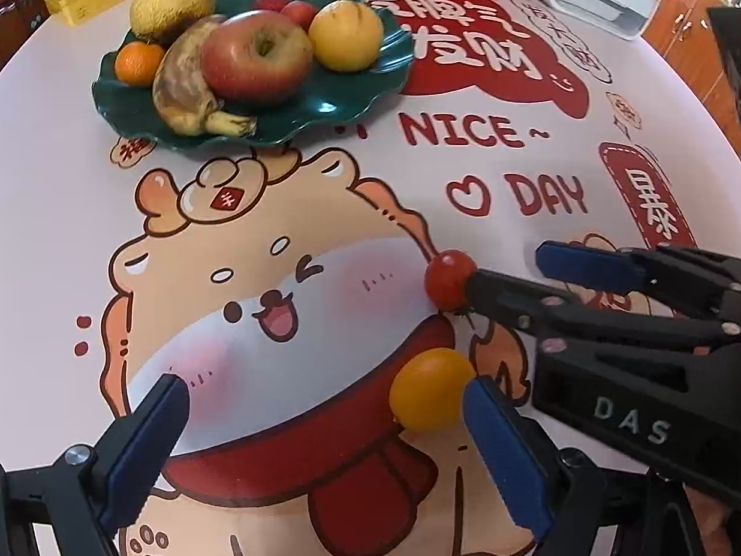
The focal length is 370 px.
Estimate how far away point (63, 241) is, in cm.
18.3
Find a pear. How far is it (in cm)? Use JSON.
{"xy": [171, 8], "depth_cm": 20.7}
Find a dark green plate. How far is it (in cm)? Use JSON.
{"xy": [354, 107], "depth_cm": 20.0}
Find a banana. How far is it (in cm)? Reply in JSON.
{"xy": [182, 89], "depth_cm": 18.2}
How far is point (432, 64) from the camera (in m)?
0.26
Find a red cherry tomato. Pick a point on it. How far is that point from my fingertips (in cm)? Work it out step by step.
Where the fingertips would meet: pixel (320, 375), depth ≈ 13.1 cm
Red cherry tomato: pixel (450, 278), depth ≈ 15.7 cm
Forward = object depth − fingertip depth = 15.7 − 13.1 = 2.6 cm
Right of the fingertips ≈ 5.7 cm
Down from the fingertips ≈ -3.5 cm
Straight-line distance = √(forward² + right² + down²) = √(2.6² + 5.7² + (-3.5)²) = 7.2 cm
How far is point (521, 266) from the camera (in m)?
0.18
